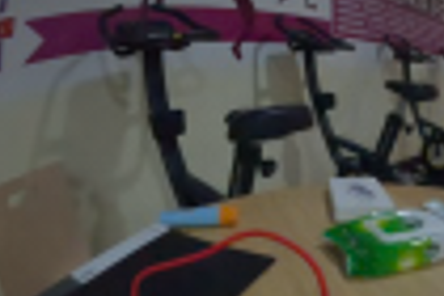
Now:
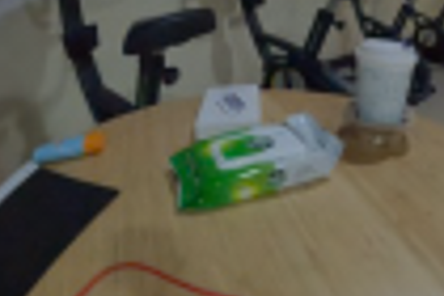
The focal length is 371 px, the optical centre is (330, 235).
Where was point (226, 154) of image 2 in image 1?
[384, 230]
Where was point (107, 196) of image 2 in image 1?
[265, 262]
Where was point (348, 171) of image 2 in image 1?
out of view
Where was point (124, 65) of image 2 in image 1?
[201, 158]
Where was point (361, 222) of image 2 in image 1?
out of view
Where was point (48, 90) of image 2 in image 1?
[125, 171]
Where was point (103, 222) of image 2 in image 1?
[268, 282]
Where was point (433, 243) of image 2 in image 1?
out of view
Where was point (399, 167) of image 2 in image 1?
out of view
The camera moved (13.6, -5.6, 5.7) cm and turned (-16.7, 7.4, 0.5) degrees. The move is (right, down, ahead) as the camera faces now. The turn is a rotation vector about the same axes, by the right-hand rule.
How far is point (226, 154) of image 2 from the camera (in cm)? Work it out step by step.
Match in image 1: (384, 230)
Lens distortion: too large to triangulate
Estimated depth ≈ 43.4 cm
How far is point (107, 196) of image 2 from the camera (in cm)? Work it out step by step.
Match in image 1: (265, 262)
Lens distortion: too large to triangulate
Estimated depth ≈ 41.9 cm
